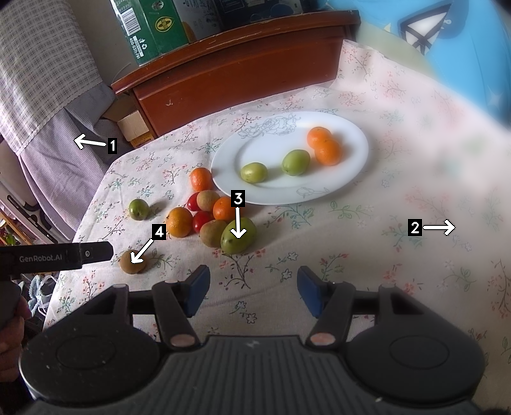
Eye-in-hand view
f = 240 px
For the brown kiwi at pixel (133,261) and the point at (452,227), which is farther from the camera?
brown kiwi at pixel (133,261)
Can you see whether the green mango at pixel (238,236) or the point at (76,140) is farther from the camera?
point at (76,140)
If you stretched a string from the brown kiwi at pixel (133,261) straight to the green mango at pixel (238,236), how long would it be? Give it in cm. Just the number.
12.6
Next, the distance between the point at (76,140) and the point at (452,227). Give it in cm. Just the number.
77.2
